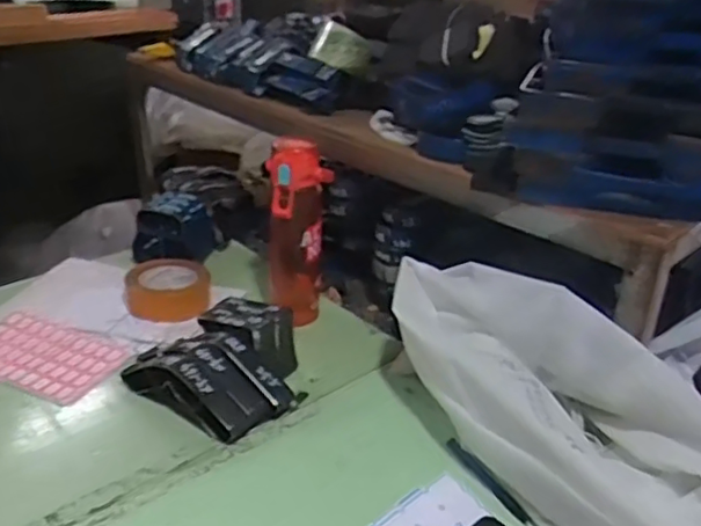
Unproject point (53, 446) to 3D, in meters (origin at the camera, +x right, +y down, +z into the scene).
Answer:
(-0.334, 0.207, 0.823)

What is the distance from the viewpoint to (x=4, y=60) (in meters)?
1.886

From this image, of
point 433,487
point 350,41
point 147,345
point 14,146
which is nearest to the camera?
point 433,487

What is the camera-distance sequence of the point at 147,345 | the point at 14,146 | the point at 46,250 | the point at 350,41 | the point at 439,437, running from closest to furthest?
1. the point at 439,437
2. the point at 147,345
3. the point at 350,41
4. the point at 46,250
5. the point at 14,146

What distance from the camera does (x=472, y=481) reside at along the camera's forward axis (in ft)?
2.531

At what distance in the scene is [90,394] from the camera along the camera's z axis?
899 millimetres

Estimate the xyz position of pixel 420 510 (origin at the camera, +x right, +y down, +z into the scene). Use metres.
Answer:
(0.070, 0.248, 0.710)

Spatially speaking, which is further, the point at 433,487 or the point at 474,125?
the point at 474,125

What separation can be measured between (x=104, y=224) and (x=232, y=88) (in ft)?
2.125

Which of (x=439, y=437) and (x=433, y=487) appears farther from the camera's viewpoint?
(x=439, y=437)

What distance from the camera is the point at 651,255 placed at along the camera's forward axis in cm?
72.0

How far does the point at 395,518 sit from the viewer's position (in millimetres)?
701

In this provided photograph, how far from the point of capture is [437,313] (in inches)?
33.23

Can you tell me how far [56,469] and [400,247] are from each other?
520mm

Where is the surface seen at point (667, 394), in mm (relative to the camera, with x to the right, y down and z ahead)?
(317, 132, 695)

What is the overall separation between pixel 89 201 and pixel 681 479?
5.901 feet

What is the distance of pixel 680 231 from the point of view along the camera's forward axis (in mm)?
717

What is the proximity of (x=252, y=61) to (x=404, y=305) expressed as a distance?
20.87 inches

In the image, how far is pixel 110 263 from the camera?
3.810 feet

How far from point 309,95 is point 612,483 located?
687mm

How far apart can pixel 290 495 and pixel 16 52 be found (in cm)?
158.1

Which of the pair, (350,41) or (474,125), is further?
(350,41)

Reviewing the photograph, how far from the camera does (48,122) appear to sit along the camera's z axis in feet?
6.454
